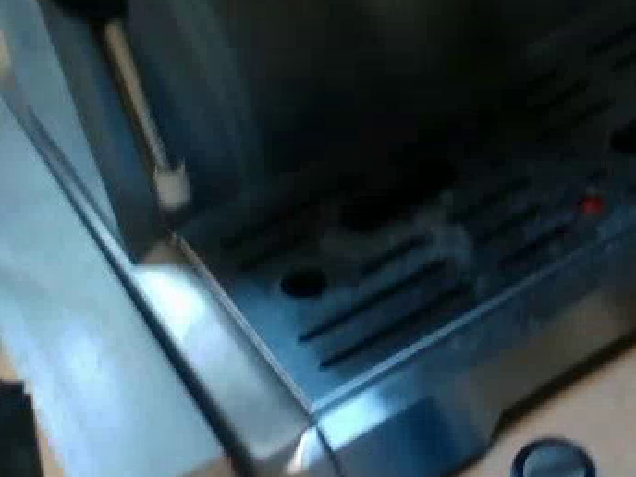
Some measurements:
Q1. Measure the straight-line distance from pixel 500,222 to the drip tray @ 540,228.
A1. Roughly 0.016 meters

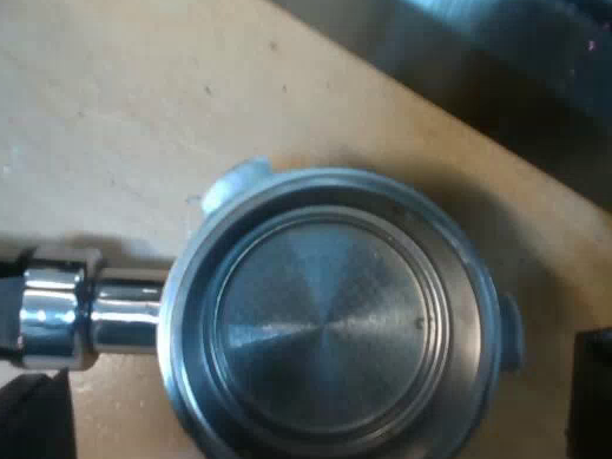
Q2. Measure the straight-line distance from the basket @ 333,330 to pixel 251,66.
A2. Roughly 0.065 meters

